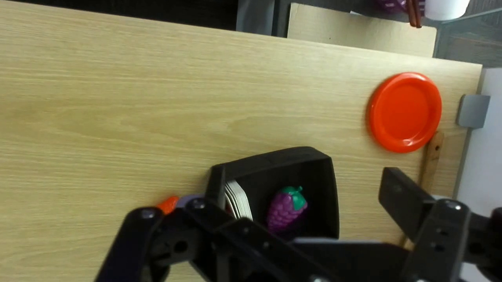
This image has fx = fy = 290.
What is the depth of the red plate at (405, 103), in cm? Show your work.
True size ≈ 13.3 cm
Edge pixels: (404, 73), (404, 152)
Size in pixels = 152 − 73 = 79 px
Distance = focal length × true size ÷ size in pixels = 290 × 13.3 ÷ 79 = 48.8 cm
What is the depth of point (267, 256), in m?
0.081
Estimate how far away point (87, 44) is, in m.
0.359
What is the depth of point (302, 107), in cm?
44.5
